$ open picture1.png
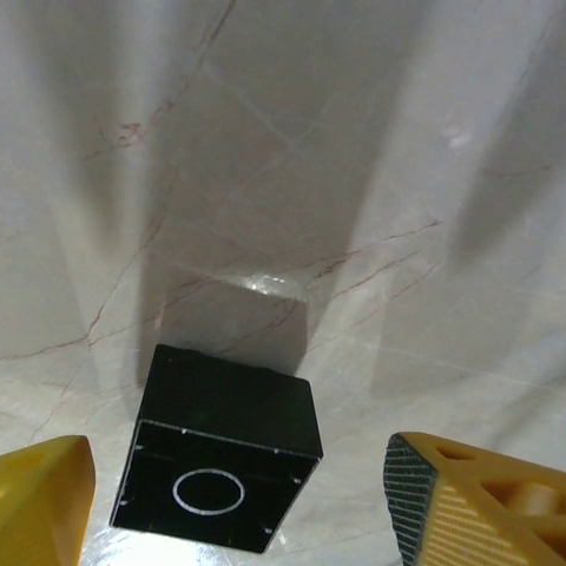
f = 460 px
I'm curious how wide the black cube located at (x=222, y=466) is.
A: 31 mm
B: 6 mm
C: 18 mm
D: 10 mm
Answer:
A: 31 mm
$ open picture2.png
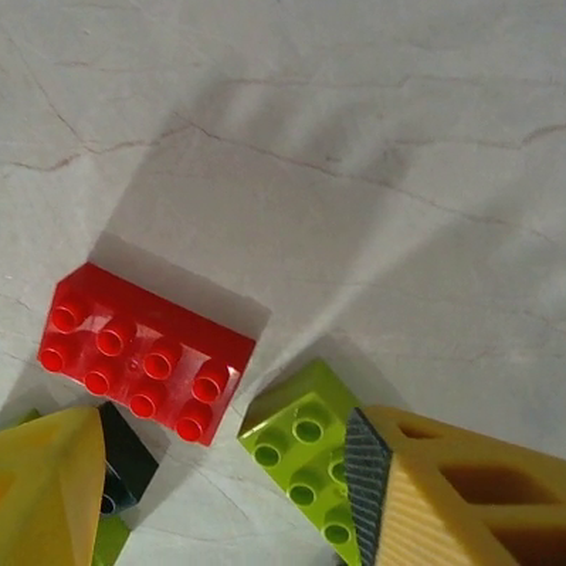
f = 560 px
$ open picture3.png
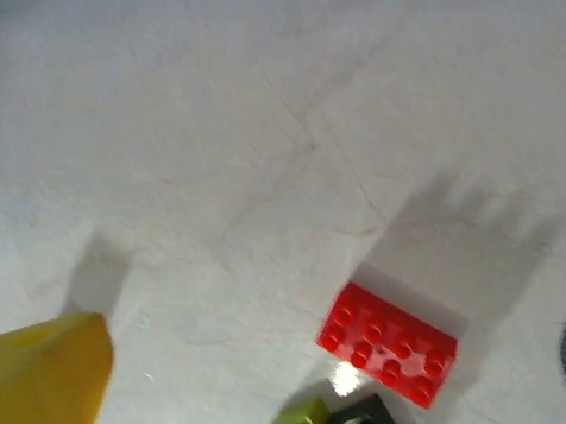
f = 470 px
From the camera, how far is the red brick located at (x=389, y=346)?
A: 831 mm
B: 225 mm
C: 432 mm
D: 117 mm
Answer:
B: 225 mm
